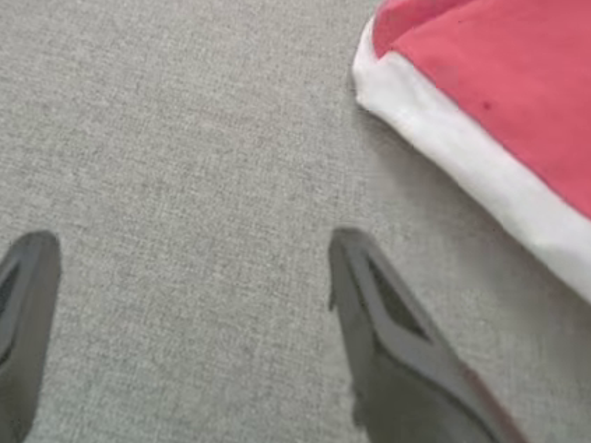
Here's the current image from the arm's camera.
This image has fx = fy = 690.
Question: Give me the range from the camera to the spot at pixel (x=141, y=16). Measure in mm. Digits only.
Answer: 242

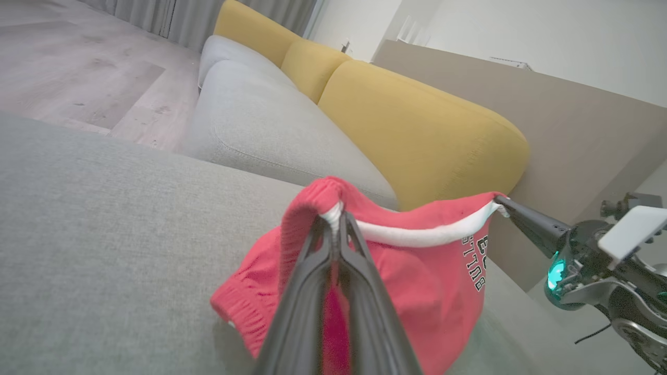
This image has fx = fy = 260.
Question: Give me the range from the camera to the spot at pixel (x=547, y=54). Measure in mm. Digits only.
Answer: 1097

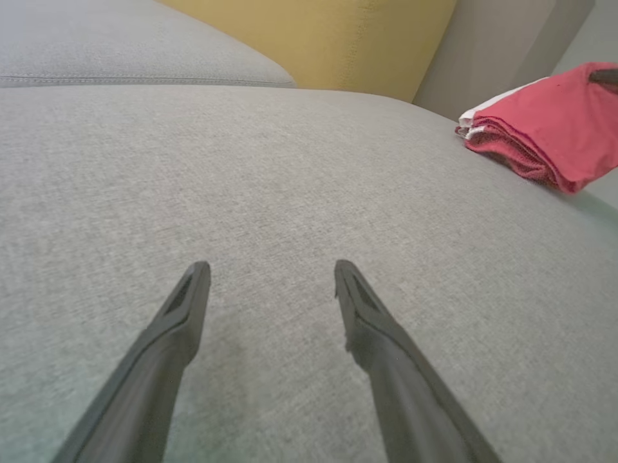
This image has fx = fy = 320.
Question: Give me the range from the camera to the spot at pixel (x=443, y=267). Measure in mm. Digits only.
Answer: 176

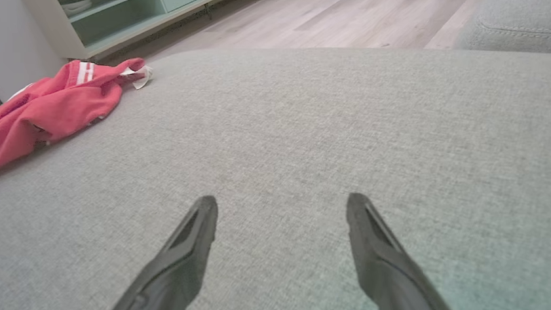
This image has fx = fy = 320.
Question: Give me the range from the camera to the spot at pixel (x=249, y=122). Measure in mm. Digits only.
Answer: 237

